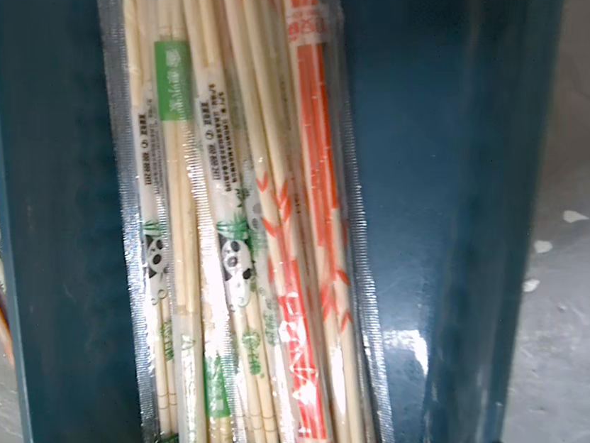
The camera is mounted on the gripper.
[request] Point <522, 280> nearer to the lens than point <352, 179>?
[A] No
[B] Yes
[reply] B
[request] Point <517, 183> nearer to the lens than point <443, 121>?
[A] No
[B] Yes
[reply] B
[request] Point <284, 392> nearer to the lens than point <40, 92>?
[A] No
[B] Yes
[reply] A
